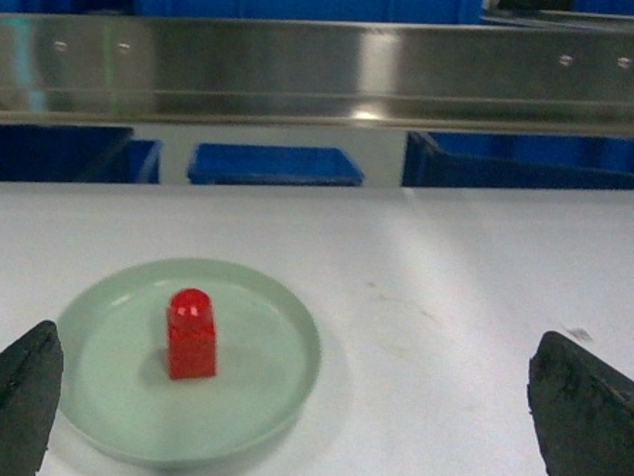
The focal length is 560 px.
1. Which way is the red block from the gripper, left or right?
For the red block, it's left.
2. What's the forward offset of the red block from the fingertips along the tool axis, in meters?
It's 0.180 m.
